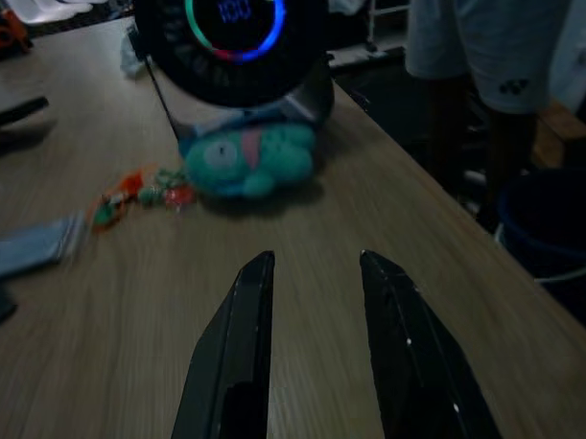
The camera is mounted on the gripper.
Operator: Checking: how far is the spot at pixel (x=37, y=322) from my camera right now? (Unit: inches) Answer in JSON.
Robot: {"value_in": 9.3}
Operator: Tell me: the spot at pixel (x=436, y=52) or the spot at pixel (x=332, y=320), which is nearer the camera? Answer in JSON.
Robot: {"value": "spot at pixel (x=332, y=320)"}
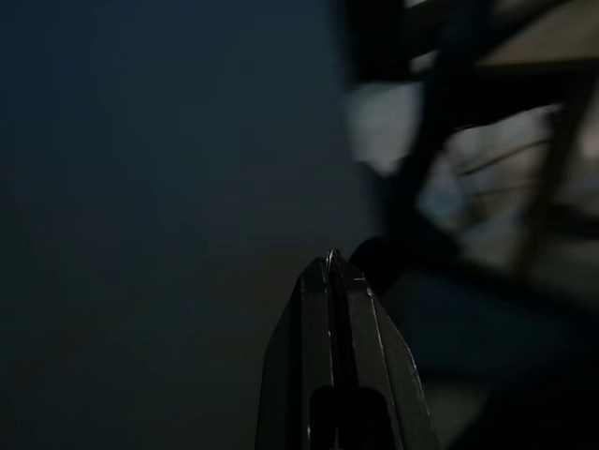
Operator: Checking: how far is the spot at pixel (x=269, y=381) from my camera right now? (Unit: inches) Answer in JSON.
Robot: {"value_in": 3.1}
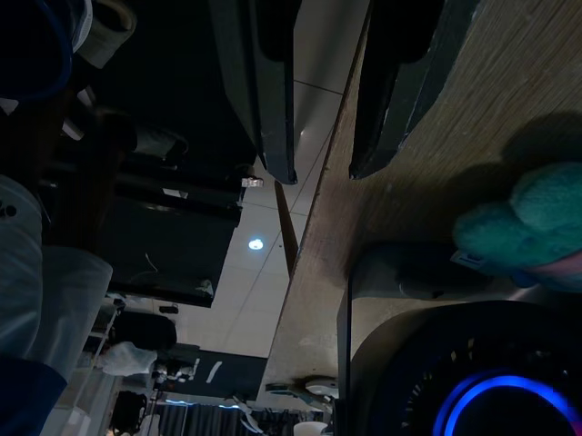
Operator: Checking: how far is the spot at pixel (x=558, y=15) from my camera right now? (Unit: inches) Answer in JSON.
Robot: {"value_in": 4.0}
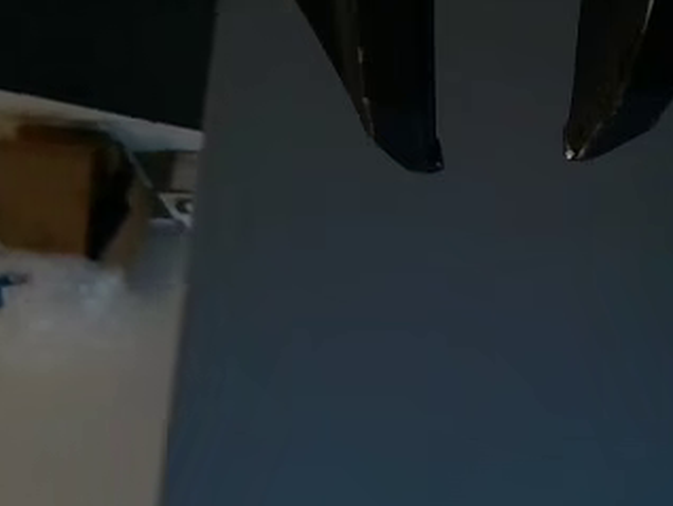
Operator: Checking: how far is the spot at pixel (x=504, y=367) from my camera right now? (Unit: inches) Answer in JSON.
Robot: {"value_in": 12.5}
